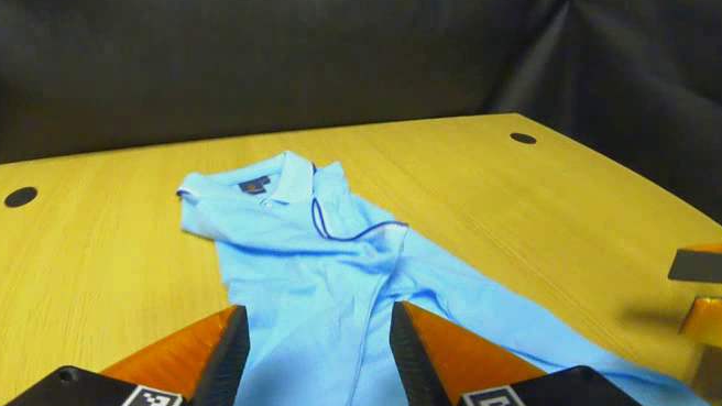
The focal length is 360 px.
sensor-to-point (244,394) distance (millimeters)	169
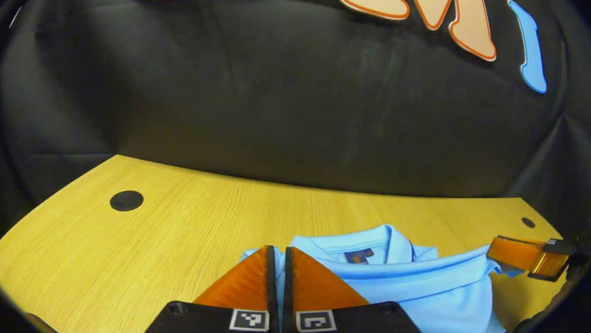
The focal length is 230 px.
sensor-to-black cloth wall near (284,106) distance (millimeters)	298
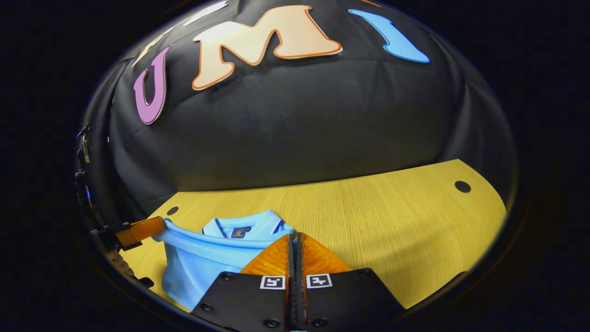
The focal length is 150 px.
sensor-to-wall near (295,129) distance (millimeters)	295
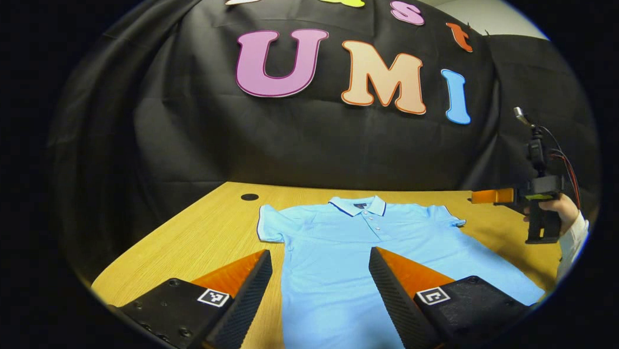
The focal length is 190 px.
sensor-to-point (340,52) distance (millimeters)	507
